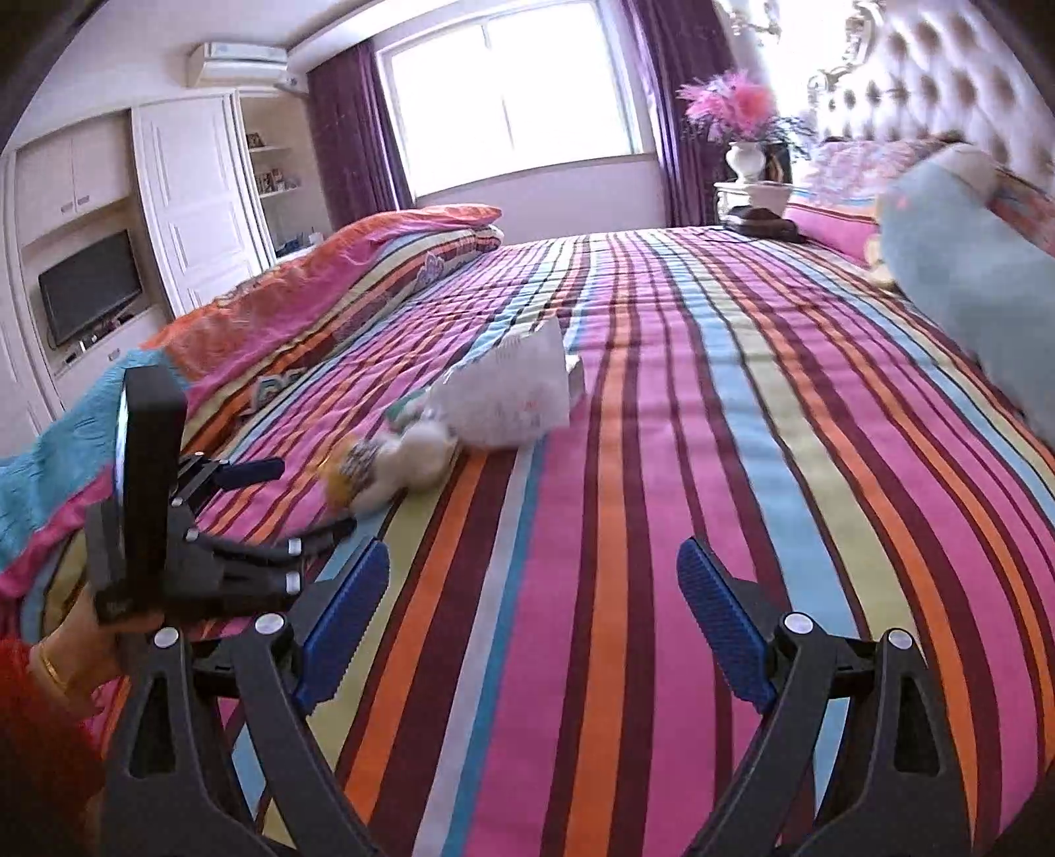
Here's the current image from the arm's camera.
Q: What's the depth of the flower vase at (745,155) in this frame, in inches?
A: 51.4 inches.
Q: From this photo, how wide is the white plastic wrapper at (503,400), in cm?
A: 9.6 centimeters.
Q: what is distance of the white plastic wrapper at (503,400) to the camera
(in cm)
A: 28.9 centimeters.
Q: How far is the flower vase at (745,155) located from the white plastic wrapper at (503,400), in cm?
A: 184.5 centimeters.
